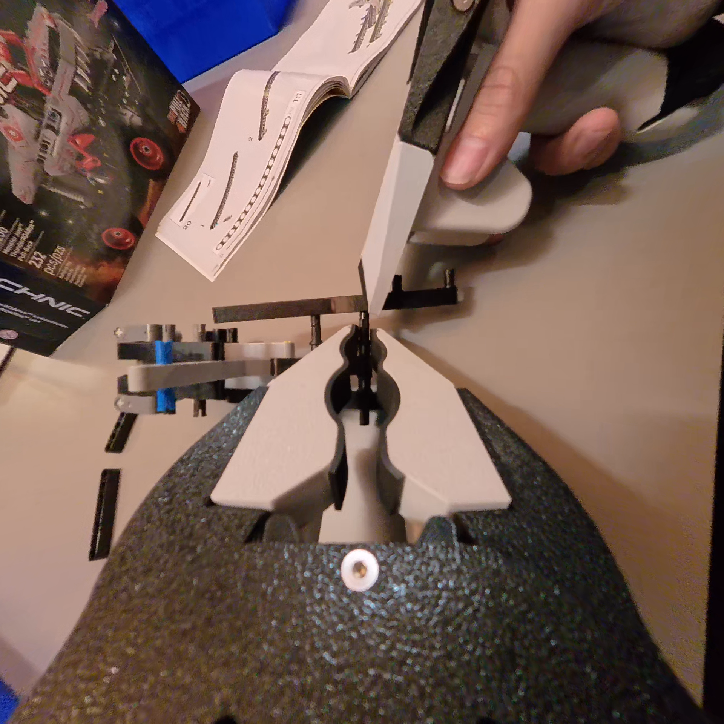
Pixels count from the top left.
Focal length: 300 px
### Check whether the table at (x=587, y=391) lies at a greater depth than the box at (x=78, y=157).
no

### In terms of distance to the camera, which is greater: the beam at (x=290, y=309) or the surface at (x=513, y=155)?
surface at (x=513, y=155)

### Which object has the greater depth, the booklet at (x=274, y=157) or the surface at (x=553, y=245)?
booklet at (x=274, y=157)

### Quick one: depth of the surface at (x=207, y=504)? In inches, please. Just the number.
2.5

